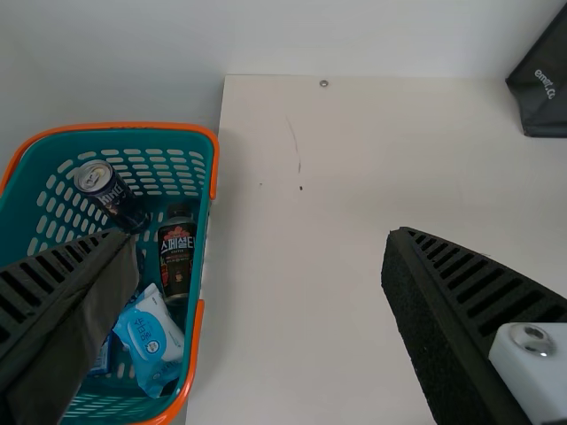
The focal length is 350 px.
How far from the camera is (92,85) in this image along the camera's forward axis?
612mm

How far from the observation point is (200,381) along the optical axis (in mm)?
388

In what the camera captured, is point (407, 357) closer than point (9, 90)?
Yes

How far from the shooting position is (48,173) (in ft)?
1.585

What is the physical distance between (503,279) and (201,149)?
18.23 inches

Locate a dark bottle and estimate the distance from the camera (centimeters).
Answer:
(175, 252), 52.6 centimeters

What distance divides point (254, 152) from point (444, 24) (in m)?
0.340

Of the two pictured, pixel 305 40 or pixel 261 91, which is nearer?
pixel 305 40

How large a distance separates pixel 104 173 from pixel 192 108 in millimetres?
235

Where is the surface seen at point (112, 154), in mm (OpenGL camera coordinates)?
(-264, 82, -533)

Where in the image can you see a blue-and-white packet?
[152,339]

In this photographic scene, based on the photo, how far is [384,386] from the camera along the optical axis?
38.7cm

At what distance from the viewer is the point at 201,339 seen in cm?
40.7

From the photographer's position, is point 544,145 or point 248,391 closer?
point 248,391

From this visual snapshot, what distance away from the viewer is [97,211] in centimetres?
58.2

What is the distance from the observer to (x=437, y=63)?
0.569 meters

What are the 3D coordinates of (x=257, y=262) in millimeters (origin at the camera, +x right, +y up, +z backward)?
(-34, -72, -449)

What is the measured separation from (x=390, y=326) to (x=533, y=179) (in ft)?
1.046

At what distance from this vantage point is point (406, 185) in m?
0.501
